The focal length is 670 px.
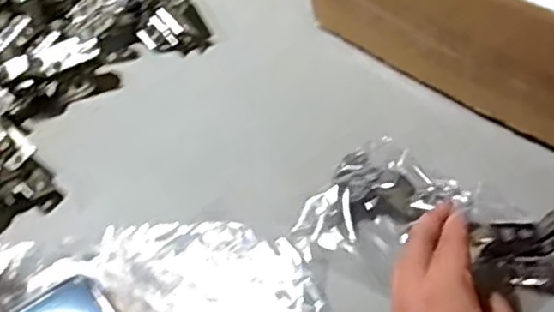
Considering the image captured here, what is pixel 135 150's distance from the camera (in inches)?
22.52

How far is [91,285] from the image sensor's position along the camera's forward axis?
48.3 centimetres

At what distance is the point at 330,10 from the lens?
596mm

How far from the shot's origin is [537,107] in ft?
1.549

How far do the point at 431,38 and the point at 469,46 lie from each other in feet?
0.117

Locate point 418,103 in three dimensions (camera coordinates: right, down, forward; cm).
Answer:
(11.8, -4.4, 54.9)

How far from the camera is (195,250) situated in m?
0.481

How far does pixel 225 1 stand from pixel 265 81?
12.2cm

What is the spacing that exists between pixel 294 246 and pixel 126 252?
4.45 inches

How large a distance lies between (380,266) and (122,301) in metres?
0.166

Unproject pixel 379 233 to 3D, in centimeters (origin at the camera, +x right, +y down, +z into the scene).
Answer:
(7.4, 5.5, 48.0)

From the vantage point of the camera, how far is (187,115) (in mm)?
586

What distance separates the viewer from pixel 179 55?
0.631 meters

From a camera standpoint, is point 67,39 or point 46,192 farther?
point 67,39

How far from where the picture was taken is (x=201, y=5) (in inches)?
26.79

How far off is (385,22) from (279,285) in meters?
0.230

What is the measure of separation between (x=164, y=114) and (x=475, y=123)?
259mm

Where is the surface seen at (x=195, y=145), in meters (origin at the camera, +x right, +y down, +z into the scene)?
(-0.061, -0.010, 0.561)

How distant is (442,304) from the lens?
0.356 metres

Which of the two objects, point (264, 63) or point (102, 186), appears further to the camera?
point (264, 63)
